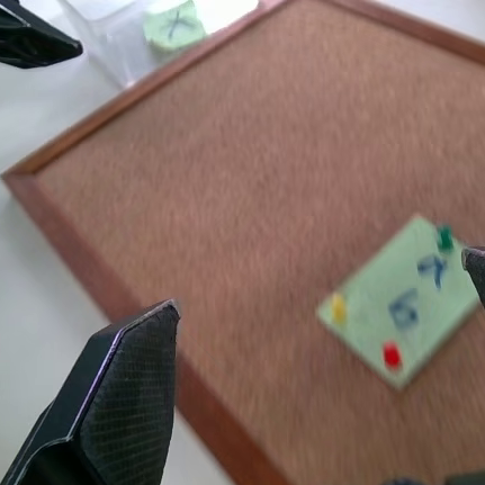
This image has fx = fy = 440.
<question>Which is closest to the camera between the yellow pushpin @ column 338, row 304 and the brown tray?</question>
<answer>The yellow pushpin</answer>
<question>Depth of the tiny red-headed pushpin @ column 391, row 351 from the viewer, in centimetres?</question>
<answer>Around 20.4 cm</answer>
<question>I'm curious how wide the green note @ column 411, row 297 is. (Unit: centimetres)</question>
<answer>Around 5.4 cm</answer>
